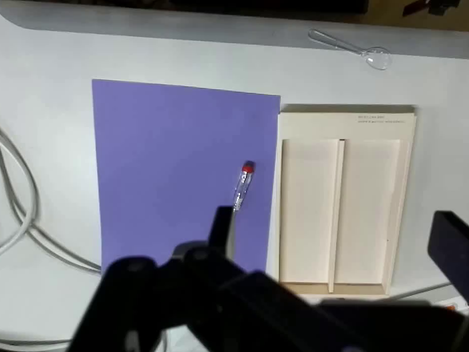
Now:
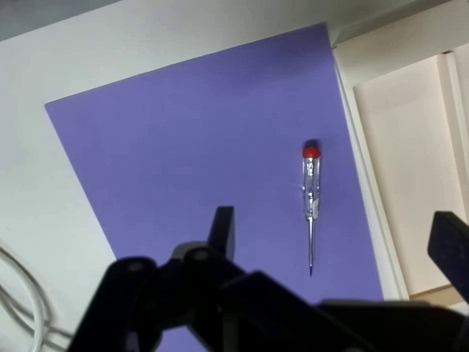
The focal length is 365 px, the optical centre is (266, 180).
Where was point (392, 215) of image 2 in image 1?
[285, 225]
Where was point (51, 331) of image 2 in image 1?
[33, 226]
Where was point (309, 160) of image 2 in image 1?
[244, 172]
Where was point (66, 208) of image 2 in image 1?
[78, 148]
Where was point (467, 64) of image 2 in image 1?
[354, 151]
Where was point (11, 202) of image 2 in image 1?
[43, 131]
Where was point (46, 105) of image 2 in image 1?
[93, 80]
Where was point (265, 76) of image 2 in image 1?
[235, 114]
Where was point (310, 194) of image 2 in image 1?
[238, 194]
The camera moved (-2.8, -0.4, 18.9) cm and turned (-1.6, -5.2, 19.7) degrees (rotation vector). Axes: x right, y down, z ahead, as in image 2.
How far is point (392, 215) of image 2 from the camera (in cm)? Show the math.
In image 1: (285, 225)
Lens distortion: small
Corrected for the turn = (285, 225) rotated by (1.6, 5.2, -19.7) degrees = (330, 201)
Disparity in x = 330 - 392 = -62 px
Pixels from centre = 330 - 266 = 64 px
Depth = (focal length * move right - pixels from centre * move ahead) / disparity = (365 * (-2.8) - 64 * 18.9) / (-62) = (-1022 - 1209.6) / (-62) = -2231.6 / (-62) = 36.0 cm
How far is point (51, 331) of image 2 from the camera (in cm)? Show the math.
In image 1: (33, 226)
Lens distortion: small
Corrected for the turn = (33, 226) rotated by (1.6, 5.2, -19.7) degrees = (103, 280)
Disparity in x = 103 - 51 = 52 px
Pixels from centre = 103 - 266 = -163 px
Depth = (focal length * move right - pixels from centre * move ahead) / disparity = (365 * (-2.8) - (-163) * 18.9) / 52 = (-1022 - (-3080.7)) / 52 = 2058.7 / 52 = 39.6 cm
